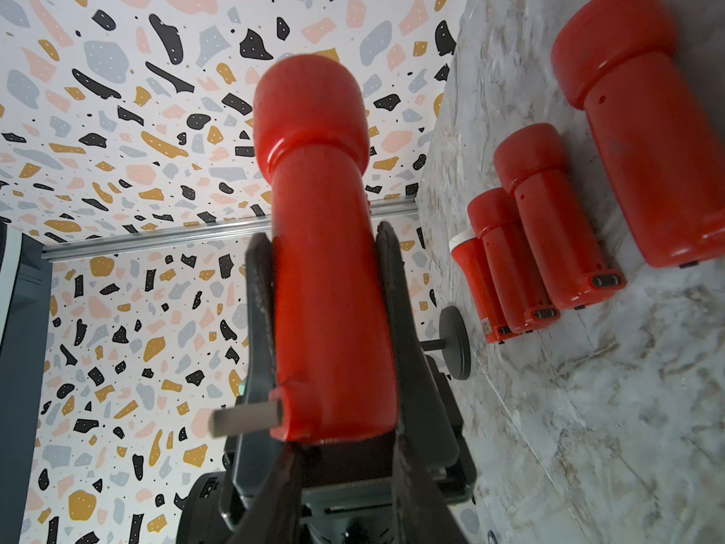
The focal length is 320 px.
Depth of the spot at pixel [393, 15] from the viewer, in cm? 41.3
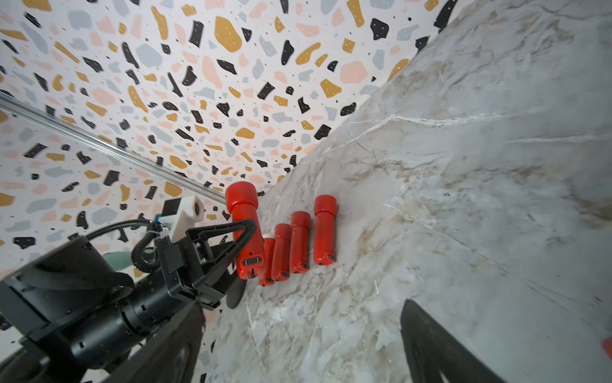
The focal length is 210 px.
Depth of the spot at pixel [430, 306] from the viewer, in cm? 23.4
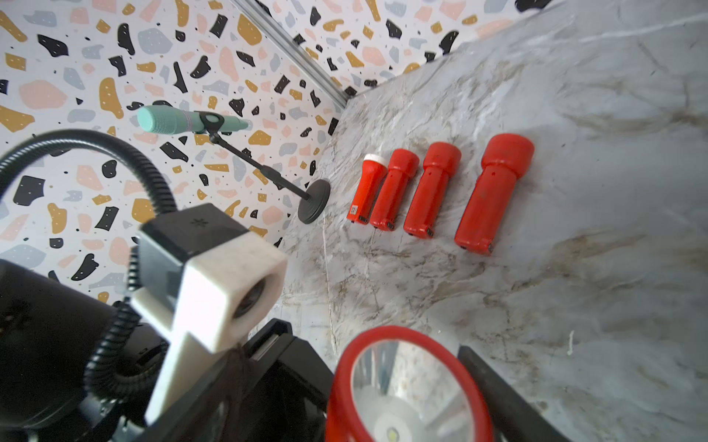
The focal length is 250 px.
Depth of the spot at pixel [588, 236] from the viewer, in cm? 21.3
